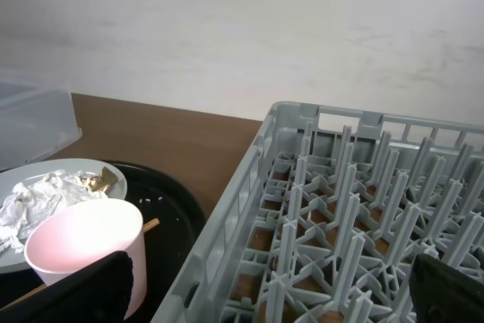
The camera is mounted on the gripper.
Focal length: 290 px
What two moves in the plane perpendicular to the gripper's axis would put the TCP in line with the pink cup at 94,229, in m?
To line the gripper up with the pink cup at 94,229 in its own frame, it should move 0.152 m to the left and 0.086 m down.
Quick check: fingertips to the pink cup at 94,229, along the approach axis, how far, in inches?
5.1 in.
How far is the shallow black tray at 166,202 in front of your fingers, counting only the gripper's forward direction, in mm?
250 mm from the fingertips.
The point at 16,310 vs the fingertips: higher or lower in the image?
In the image, the point at 16,310 appears lower than the fingertips.
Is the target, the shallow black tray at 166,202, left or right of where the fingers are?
Left, that's it.
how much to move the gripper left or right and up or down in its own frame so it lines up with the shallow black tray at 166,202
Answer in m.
You'd move 0.137 m to the left and 0.136 m down.
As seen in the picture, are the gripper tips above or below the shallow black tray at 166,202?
In the picture, the gripper tips are below the shallow black tray at 166,202.
